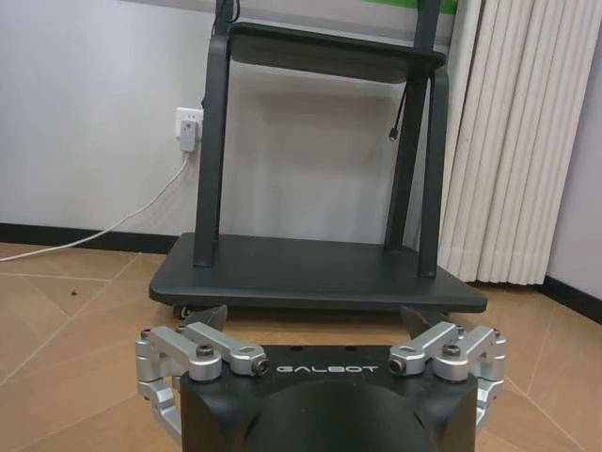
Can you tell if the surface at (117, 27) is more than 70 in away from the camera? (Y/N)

N

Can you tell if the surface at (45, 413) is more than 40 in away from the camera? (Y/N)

N

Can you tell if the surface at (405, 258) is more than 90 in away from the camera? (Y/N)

N

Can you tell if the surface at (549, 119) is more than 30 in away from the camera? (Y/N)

Y

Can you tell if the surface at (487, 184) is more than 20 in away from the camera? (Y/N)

Y

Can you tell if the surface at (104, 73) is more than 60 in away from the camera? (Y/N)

N

